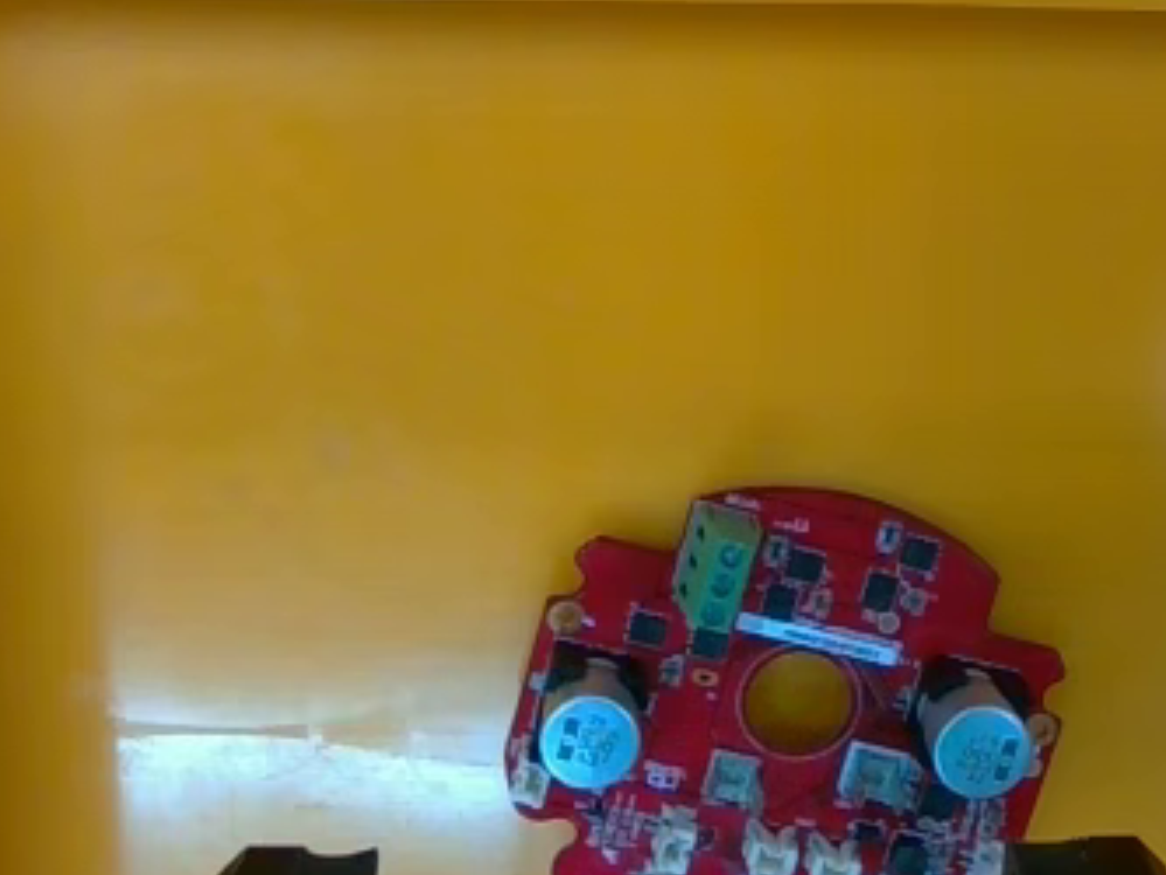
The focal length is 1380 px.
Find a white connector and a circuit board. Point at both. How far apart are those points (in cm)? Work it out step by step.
White connector: at (831, 873), depth ~ 23.3 cm
Circuit board: at (779, 740), depth ~ 23.7 cm
Offset in the image plane ~ 2.3 cm
Depth offset = 23.7 - 23.3 = 0.4 cm
Straight-line distance = sqrt(offset in the image plane**2 + depth offset**2) = sqrt(2.3**2 + 0.4**2) = 2.3 cm
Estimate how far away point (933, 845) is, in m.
0.236
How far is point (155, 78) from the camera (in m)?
0.208
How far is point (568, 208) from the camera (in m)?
0.215
